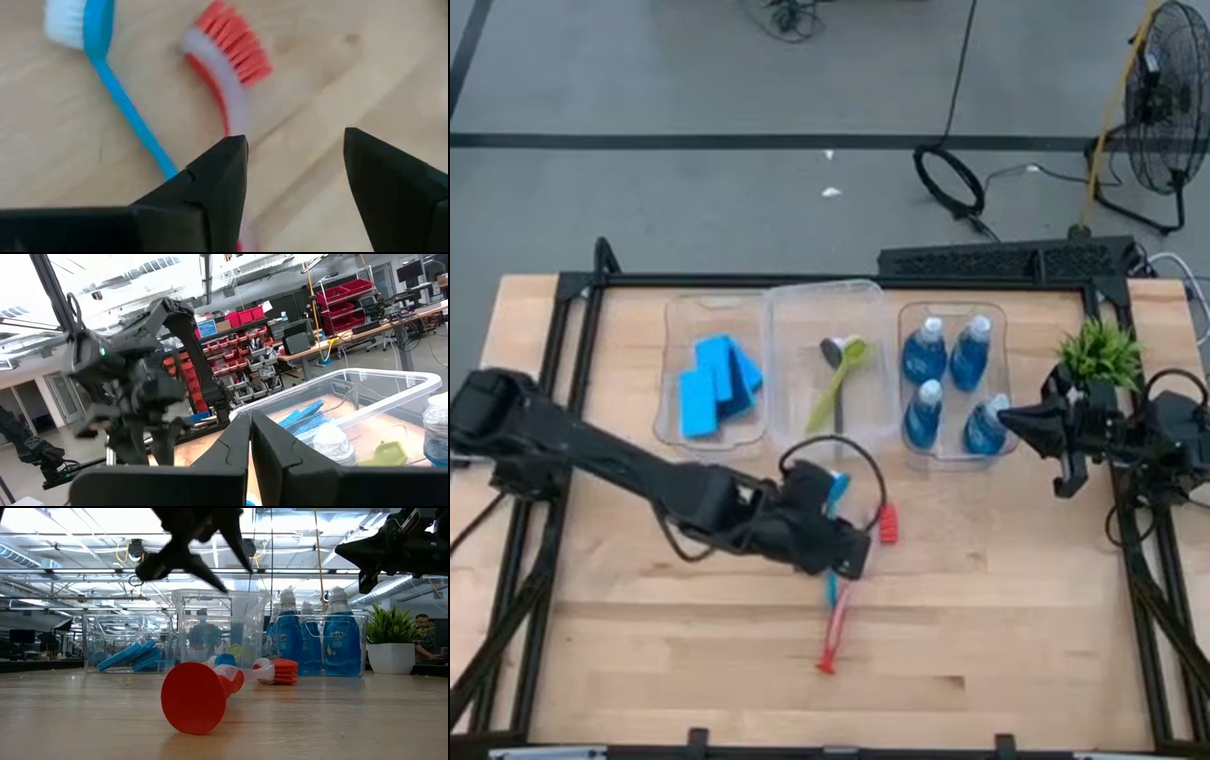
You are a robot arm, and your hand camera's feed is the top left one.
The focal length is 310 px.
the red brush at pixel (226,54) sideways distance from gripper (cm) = left by 4
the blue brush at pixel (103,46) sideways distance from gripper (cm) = left by 11
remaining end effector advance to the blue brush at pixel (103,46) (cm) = 8
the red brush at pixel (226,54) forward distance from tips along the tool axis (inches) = 5
